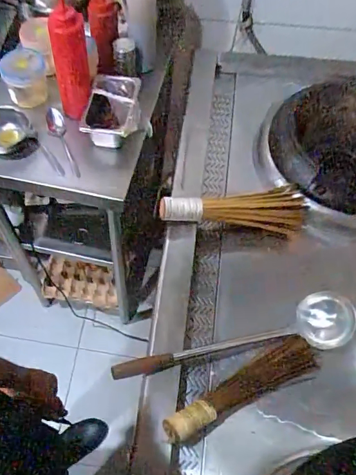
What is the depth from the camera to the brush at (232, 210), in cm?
88.8
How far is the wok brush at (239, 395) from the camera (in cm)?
75.5
